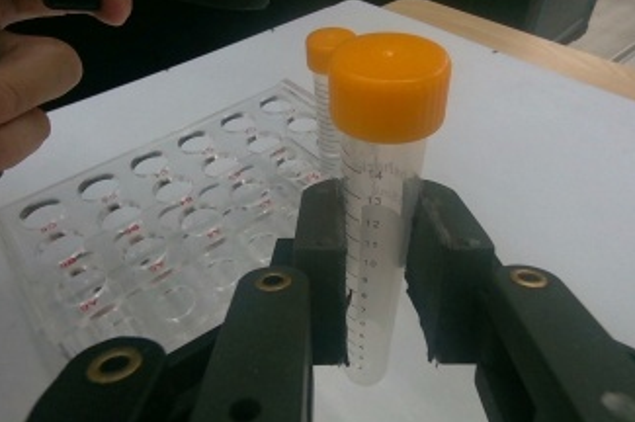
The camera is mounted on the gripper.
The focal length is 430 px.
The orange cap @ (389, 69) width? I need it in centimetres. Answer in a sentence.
To fit around the orange cap @ (389, 69), the fingers should spread 1.9 centimeters.
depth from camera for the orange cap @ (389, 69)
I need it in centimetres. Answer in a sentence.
In this image, the depth of the orange cap @ (389, 69) is roughly 6.4 centimeters.
